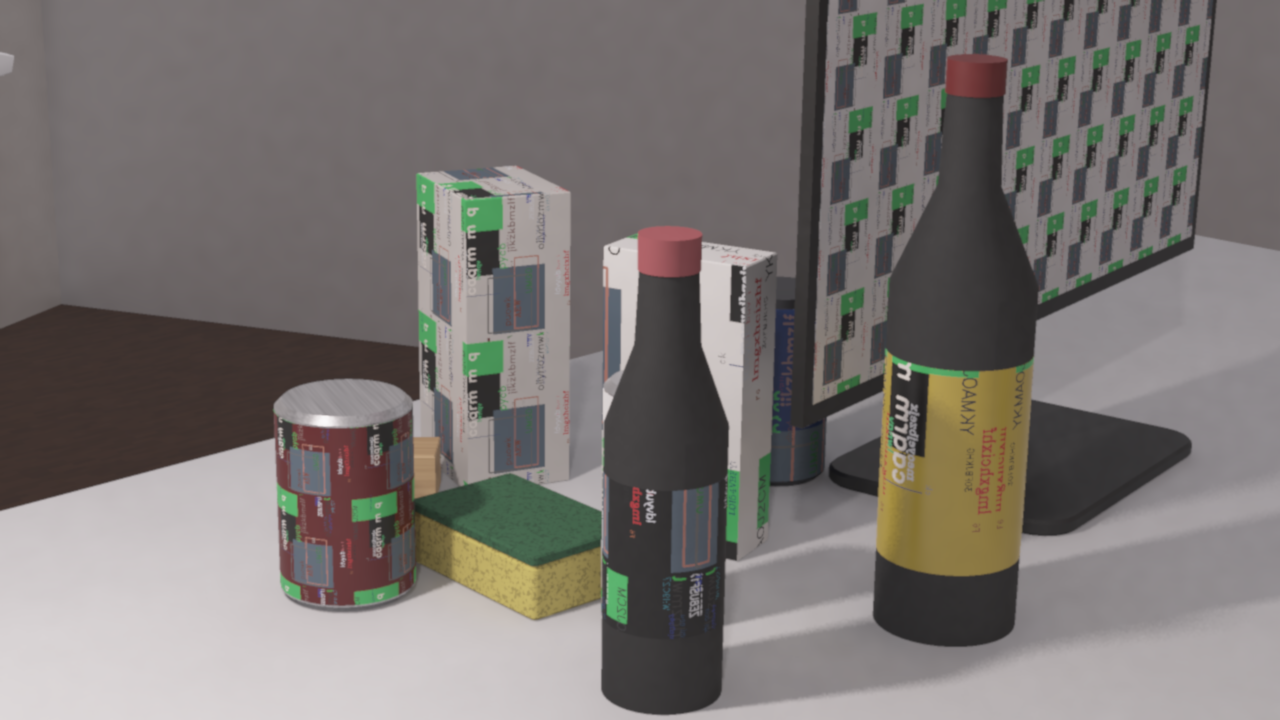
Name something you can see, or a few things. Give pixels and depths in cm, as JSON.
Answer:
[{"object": "box", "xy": [495, 322], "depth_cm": 126.5}, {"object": "can", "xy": [345, 494], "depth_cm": 109.3}]

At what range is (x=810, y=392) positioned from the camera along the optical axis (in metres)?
1.121

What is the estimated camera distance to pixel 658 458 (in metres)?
0.965

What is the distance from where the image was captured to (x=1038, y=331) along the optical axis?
1.669 metres

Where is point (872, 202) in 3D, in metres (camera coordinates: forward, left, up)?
(1.136, -0.127, 0.086)

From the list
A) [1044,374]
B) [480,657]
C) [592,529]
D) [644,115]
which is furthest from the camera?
[644,115]

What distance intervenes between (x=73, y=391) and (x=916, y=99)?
325.3 centimetres

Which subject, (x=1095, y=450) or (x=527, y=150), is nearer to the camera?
(x=1095, y=450)

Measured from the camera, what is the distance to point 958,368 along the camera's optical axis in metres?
1.040

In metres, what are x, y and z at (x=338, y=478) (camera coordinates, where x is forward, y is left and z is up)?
(1.090, 0.158, -0.062)

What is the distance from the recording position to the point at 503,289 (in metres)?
1.262

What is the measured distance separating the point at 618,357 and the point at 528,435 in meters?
0.124

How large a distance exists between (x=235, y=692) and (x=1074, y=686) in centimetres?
41.6

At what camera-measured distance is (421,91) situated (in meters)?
4.313

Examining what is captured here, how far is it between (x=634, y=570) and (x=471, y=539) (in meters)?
0.176

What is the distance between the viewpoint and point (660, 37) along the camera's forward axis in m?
4.103

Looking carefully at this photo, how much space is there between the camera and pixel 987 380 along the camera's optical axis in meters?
1.042

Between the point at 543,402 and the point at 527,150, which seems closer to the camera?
the point at 543,402
